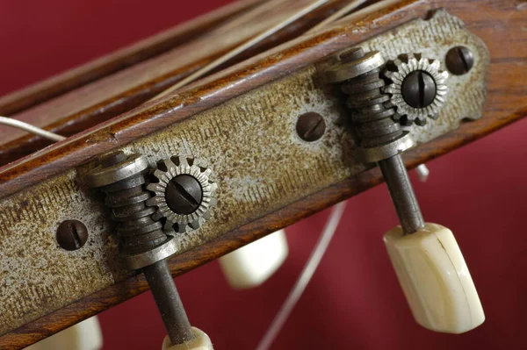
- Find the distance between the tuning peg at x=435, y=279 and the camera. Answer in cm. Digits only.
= 15.3
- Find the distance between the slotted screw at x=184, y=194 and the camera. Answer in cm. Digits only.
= 14.7
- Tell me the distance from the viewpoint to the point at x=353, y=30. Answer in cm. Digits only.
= 15.8
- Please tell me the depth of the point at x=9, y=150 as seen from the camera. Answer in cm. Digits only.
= 16.5
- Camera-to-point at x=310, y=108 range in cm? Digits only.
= 15.7
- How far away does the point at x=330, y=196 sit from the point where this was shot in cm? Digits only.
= 16.1
